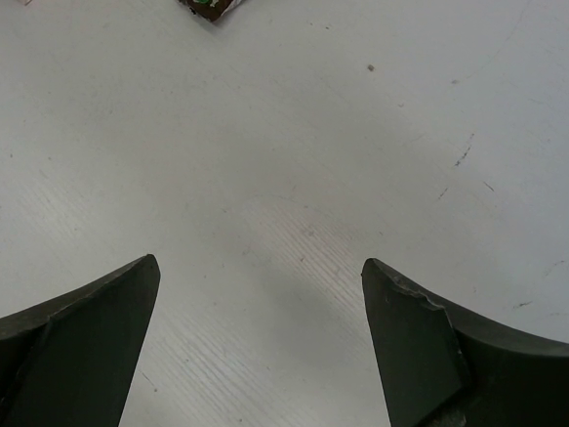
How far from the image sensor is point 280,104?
13.46 inches

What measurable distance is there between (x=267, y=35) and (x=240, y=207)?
0.16 m

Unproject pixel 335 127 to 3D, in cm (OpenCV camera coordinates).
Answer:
(4.4, -7.4, 33.6)

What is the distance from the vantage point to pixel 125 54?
1.176ft

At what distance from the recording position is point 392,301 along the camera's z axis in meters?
0.11

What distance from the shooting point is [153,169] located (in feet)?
1.10

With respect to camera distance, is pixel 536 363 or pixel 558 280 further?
pixel 558 280

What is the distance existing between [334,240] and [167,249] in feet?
0.46

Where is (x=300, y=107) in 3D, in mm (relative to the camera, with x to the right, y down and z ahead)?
(14, -93, 340)

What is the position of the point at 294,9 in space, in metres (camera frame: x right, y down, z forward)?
(0.009, -0.190, 0.360)

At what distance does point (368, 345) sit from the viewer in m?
0.30

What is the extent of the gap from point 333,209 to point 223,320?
0.13 metres

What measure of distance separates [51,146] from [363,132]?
28.2 cm

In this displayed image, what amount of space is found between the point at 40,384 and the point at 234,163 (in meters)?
0.27

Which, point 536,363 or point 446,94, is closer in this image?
point 536,363

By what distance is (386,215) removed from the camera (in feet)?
1.05

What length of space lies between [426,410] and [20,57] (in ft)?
1.46

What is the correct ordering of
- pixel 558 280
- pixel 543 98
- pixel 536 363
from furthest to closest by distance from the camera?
pixel 543 98 > pixel 558 280 > pixel 536 363

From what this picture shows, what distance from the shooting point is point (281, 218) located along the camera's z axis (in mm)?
322

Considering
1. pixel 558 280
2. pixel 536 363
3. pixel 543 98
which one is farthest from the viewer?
pixel 543 98

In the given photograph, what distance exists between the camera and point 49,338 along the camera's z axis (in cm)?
7.7

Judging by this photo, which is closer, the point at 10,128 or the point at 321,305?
the point at 321,305

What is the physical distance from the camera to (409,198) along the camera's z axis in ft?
1.05
